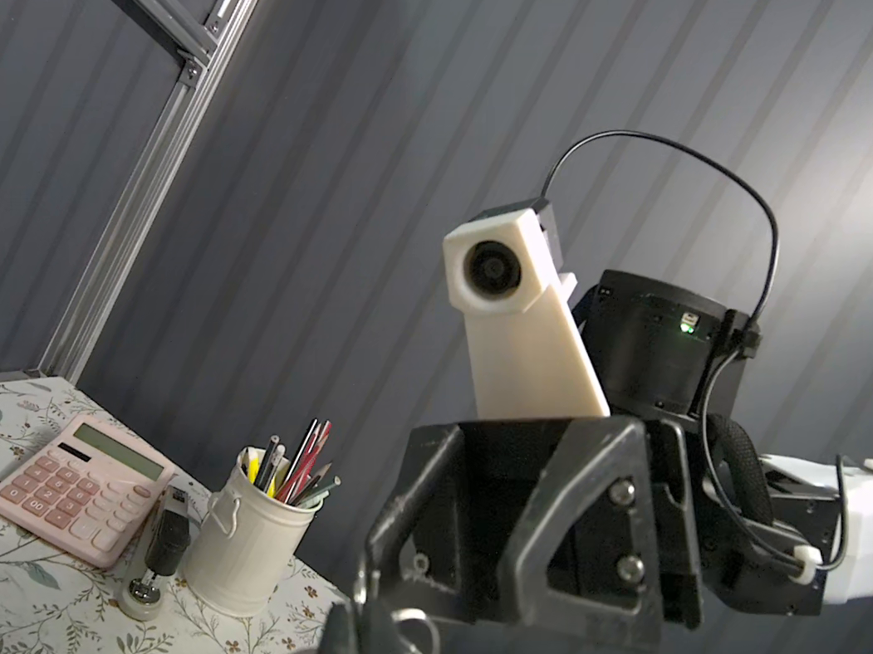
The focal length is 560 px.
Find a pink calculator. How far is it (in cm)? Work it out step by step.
Location: (81, 493)
Opposite edges: (37, 454), (139, 523)
Apparent span = sqrt((139 - 37)**2 + (523 - 454)**2) = 123 px
True span ~ 11.7 cm
Distance = focal length * true span / apparent span = 560 * 11.7 / 123 = 53.3 cm
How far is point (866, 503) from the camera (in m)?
0.276
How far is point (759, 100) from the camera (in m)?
0.618
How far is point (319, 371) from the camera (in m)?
0.721
